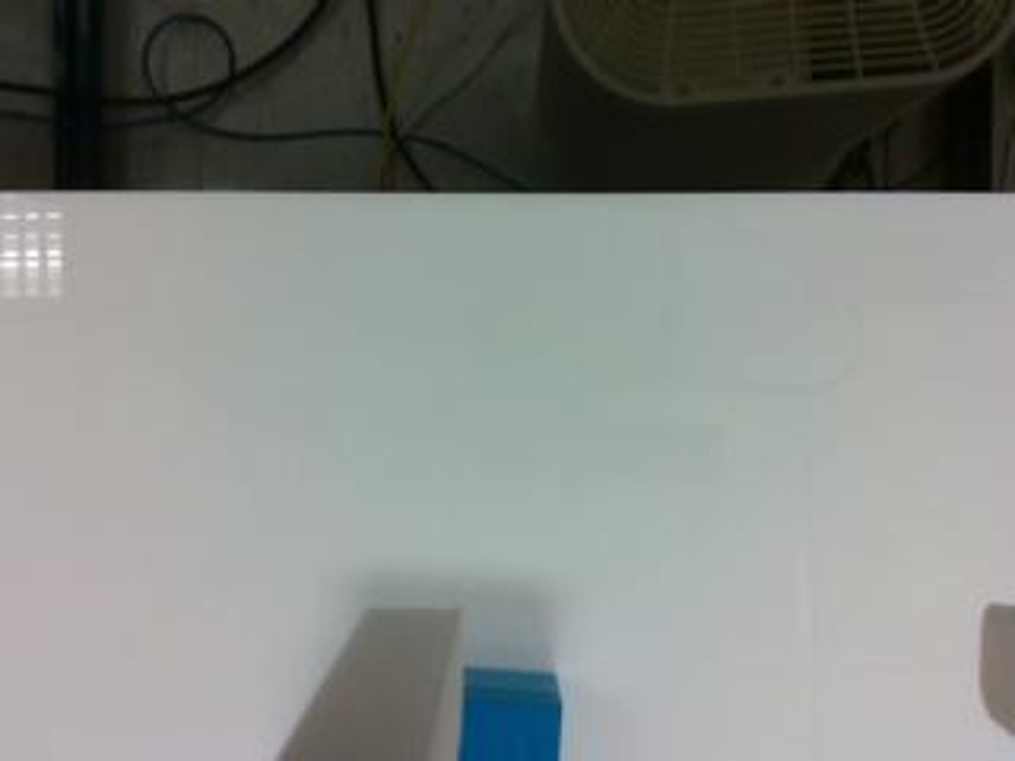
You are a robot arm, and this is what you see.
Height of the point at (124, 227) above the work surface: 0.0 in
